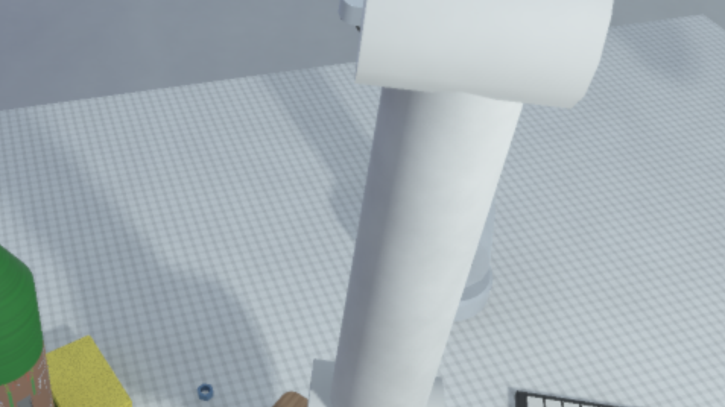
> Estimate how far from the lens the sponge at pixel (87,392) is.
Its depth is about 907 millimeters.
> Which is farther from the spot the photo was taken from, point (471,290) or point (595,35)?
Point (471,290) is more distant.
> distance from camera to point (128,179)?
1211 millimeters.
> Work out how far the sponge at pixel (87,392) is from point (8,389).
Estimated: 146 millimeters.
